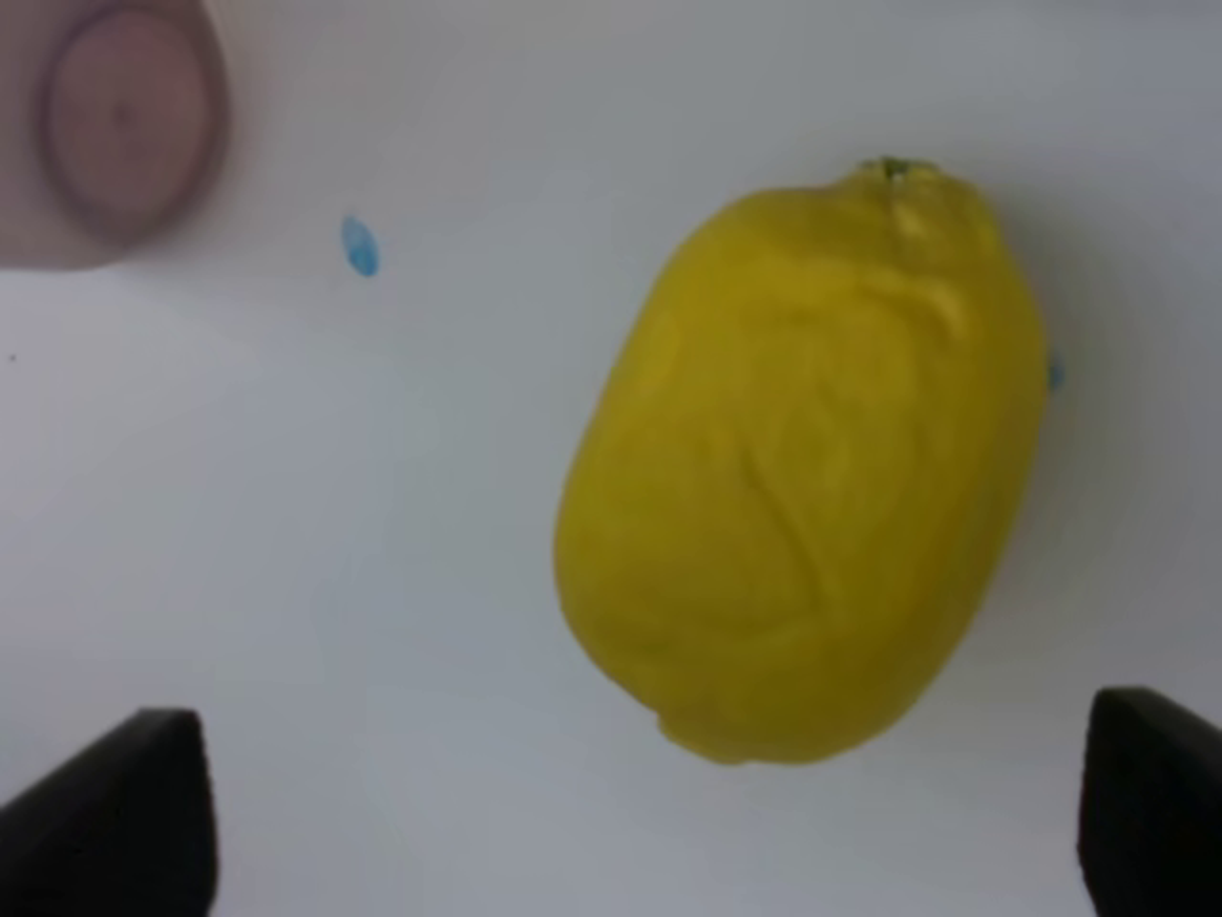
The length of the lemon is about 8.7 cm.
In this image, the depth of the lemon is roughly 14.6 cm.
A grasp on the lemon requires a jaw opening of about 5.9 cm.
